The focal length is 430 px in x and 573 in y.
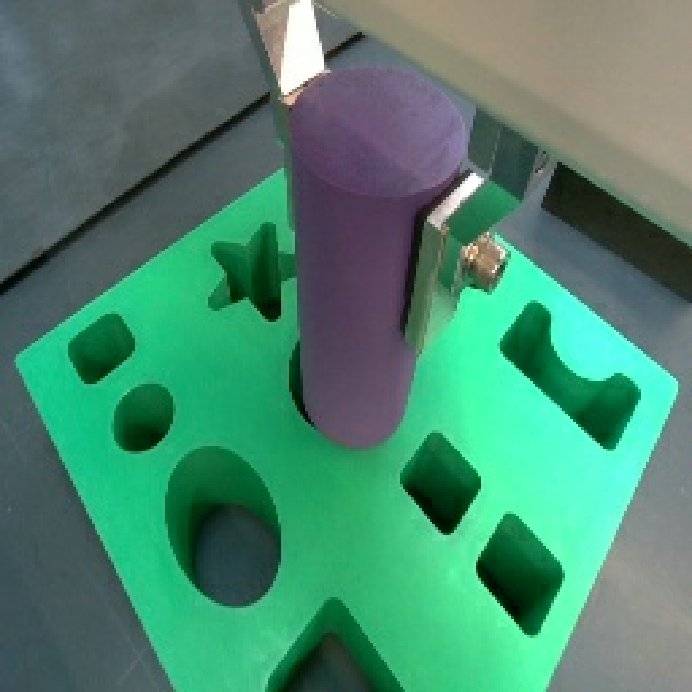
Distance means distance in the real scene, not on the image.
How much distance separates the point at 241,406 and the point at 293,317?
4.4 centimetres

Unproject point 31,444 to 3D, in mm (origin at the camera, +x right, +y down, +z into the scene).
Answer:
(-167, 39, 227)

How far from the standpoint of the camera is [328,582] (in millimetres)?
156

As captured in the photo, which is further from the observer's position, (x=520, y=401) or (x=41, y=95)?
(x=41, y=95)

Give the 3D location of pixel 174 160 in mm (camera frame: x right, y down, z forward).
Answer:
(-135, -116, 347)

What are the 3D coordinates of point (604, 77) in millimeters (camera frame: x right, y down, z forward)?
(35, -27, 55)

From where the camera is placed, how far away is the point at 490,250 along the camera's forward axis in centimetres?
10.7

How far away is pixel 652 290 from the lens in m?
0.301

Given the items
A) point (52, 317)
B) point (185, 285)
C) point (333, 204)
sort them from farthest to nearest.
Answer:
point (52, 317), point (185, 285), point (333, 204)

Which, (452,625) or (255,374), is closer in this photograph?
(452,625)

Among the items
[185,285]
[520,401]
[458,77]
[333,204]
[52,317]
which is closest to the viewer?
[458,77]

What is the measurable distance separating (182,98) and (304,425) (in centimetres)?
26.2

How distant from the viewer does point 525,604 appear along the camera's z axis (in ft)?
0.621

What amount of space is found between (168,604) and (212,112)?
30.6cm

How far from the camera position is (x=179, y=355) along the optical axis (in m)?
0.199

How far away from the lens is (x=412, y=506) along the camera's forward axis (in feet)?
0.559

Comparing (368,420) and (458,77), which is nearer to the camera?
(458,77)

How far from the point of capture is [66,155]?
0.962 ft

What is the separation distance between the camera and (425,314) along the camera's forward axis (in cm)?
12.2

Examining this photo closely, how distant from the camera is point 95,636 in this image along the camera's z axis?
187 mm

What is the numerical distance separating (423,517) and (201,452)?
0.310 ft

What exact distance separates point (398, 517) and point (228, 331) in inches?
4.08

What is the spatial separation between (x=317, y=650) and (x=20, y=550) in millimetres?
148
